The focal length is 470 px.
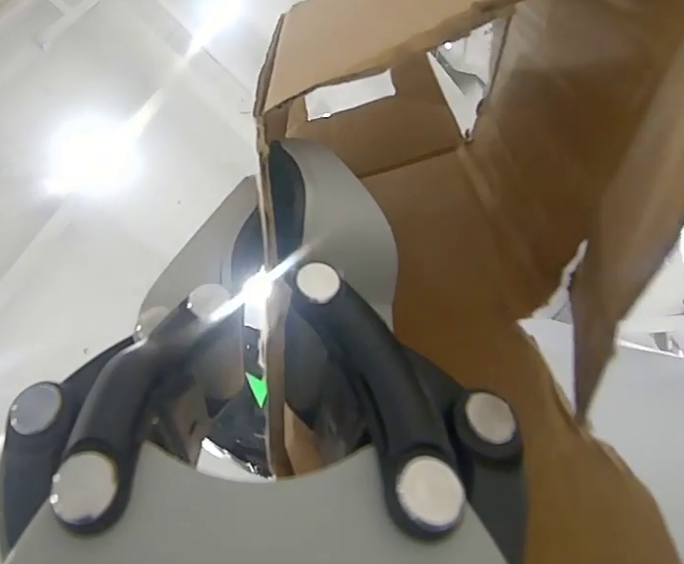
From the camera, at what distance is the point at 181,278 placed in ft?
0.30

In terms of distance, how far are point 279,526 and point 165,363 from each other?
0.097 feet

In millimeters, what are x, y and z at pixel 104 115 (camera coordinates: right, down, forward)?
(-2136, -1495, 3887)

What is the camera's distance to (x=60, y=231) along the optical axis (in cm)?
374.4

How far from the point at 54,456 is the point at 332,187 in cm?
7.4

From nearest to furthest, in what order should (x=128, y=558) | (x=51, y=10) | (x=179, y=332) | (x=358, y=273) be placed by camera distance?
(x=128, y=558) < (x=179, y=332) < (x=358, y=273) < (x=51, y=10)

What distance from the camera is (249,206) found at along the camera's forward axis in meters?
0.11

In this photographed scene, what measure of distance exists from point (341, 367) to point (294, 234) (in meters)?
0.04

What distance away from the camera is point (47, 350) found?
12.212 ft

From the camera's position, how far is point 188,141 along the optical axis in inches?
170.67

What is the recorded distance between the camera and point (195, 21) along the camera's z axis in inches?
171.34

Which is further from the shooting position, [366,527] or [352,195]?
[352,195]

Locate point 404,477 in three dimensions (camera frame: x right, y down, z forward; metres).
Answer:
(0.008, 0.024, 0.067)

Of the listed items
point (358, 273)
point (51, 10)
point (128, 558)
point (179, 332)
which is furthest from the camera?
point (51, 10)

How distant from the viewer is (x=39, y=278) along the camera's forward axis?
145.05 inches

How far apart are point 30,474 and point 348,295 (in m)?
0.06

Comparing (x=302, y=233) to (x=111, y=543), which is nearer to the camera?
(x=111, y=543)

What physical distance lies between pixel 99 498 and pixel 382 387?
4.2 cm

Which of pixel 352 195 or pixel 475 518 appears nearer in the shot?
pixel 475 518

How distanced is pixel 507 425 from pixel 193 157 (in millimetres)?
4673

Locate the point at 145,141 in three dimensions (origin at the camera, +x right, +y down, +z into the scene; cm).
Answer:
(-179.0, -128.5, 410.1)

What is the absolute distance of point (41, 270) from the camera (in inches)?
145.27

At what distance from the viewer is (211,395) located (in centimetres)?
9.1
